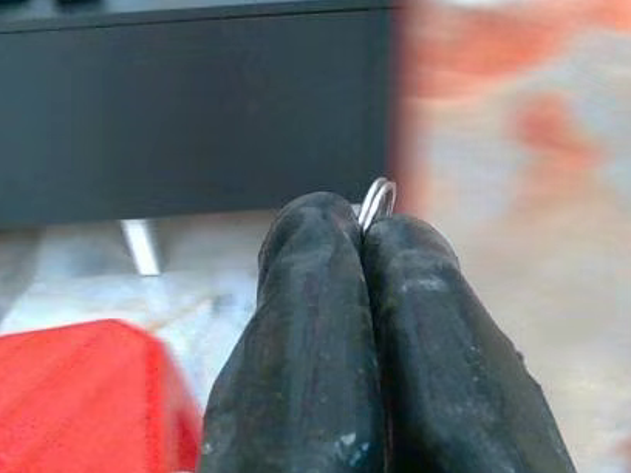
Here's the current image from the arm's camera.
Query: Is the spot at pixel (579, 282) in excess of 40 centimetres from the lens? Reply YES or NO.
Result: NO.
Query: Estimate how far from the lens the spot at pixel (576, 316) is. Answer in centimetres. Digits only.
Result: 27
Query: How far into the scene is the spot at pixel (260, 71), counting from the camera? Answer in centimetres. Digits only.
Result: 87
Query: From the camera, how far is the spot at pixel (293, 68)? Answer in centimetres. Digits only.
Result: 87
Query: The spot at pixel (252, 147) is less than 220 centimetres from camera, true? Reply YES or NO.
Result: YES.
